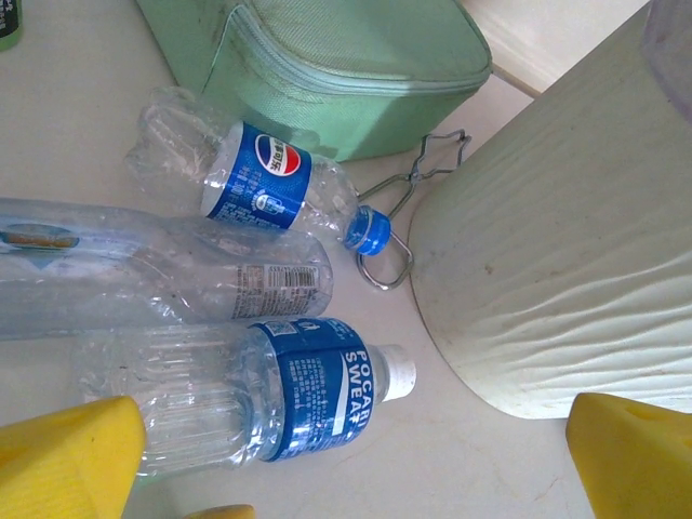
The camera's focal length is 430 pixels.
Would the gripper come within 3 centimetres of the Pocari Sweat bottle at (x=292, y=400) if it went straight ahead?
No.
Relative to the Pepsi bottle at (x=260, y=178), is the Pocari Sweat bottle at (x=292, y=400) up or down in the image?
Down.
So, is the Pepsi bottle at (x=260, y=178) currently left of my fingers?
Yes.
